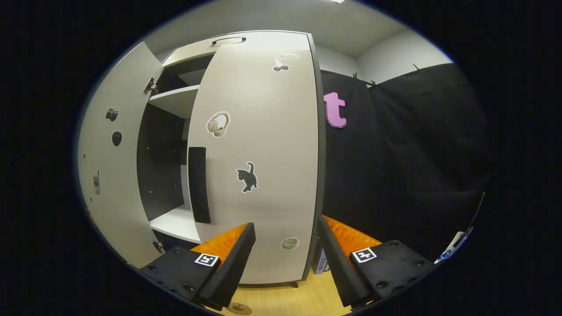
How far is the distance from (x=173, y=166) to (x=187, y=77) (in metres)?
0.410

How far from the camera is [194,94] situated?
311mm

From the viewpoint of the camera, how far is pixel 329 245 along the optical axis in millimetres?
86

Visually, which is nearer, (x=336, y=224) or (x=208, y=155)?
(x=336, y=224)

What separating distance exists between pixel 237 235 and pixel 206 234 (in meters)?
0.198

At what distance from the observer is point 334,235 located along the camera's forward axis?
96 millimetres

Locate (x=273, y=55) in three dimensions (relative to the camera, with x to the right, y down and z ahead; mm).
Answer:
(-20, -296, 250)

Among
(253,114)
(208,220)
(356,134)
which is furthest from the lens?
(356,134)

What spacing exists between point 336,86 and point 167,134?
1012 millimetres

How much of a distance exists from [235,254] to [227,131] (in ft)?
0.722

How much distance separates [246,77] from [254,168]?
219 mm

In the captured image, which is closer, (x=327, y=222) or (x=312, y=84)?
(x=327, y=222)

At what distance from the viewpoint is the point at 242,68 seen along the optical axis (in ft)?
0.786

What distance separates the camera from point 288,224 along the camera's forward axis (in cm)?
25.5

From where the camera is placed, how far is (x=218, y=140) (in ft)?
0.762

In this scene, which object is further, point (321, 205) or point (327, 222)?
point (321, 205)

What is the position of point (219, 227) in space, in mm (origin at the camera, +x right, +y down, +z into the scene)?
(-125, 150, 234)

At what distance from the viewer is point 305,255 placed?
269 millimetres

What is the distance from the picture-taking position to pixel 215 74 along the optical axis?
23.1 centimetres

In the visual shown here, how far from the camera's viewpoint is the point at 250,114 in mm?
241

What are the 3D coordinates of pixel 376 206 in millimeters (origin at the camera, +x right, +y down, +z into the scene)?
(658, 354, 766)

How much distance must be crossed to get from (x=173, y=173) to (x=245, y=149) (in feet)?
1.436

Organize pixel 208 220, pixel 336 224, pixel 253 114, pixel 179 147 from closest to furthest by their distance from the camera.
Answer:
pixel 336 224, pixel 208 220, pixel 253 114, pixel 179 147
